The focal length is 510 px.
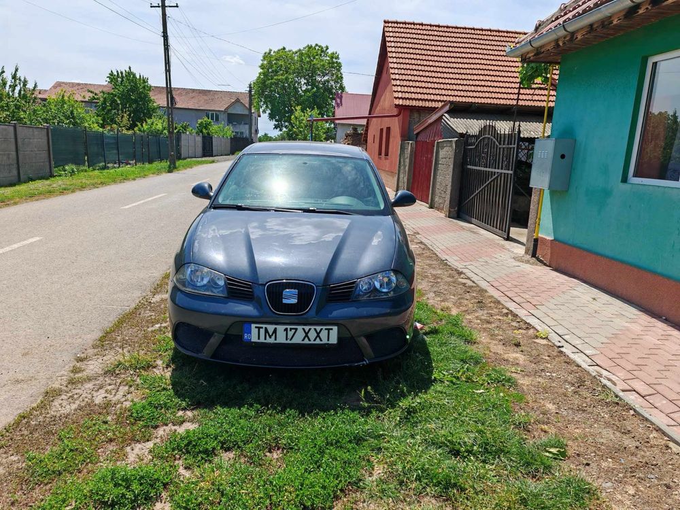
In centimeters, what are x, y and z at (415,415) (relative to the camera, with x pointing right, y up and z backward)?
(46, -98, -312)

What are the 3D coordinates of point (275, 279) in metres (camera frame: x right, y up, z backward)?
(-0.41, -0.16, -3.21)

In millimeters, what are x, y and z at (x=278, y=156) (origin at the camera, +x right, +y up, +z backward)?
(-596, 958, -4934)

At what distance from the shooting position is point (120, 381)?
349 cm

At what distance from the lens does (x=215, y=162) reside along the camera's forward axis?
3919 centimetres

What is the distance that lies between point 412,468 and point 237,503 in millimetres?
882

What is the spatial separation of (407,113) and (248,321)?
1699cm

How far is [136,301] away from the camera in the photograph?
5.29 meters

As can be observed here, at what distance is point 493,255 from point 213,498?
265 inches

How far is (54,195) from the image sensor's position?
47.6 feet

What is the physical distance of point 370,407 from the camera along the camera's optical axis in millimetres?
3211

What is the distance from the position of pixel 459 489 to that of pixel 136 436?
1.76 m

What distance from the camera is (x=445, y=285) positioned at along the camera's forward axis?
21.3 ft

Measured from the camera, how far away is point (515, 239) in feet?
31.6

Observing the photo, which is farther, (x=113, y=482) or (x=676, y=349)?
(x=676, y=349)

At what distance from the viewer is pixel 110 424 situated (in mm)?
2939

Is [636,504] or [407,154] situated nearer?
[636,504]

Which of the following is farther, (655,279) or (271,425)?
(655,279)

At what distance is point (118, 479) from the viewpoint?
2.39 metres

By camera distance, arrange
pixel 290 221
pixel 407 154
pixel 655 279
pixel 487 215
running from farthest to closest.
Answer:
pixel 407 154
pixel 487 215
pixel 655 279
pixel 290 221

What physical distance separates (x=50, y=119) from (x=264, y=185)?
33.2 metres

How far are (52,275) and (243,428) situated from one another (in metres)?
4.38

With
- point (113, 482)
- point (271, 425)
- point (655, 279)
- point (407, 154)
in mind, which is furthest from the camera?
point (407, 154)
